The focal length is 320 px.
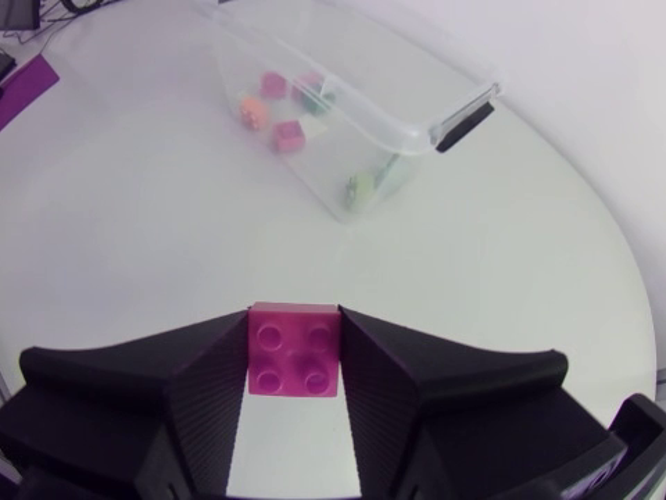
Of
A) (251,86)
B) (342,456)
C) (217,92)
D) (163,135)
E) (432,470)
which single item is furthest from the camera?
(217,92)

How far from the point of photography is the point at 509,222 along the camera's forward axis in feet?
1.274

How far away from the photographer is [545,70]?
0.403m

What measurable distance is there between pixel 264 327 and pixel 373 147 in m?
0.165

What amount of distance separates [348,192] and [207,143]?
0.199 metres

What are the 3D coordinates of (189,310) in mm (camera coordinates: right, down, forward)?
(-137, 60, 278)

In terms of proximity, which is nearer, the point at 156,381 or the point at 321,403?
the point at 156,381

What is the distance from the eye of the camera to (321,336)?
0.340 ft

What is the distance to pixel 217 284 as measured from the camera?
293 mm

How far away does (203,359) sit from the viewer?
0.191 ft

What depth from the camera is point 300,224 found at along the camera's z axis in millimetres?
334

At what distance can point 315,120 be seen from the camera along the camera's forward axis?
246 mm

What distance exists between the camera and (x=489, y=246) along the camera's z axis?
14.43 inches

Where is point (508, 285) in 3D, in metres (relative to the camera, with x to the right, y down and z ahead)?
(0.220, 0.046, 0.350)

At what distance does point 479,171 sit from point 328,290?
0.938 ft

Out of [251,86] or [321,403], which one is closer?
[321,403]

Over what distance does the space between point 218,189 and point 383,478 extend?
1.087 feet

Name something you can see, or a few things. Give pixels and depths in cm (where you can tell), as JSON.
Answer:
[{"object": "magenta brick", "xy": [293, 352], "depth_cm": 10.3}, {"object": "container", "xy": [414, 118]}]
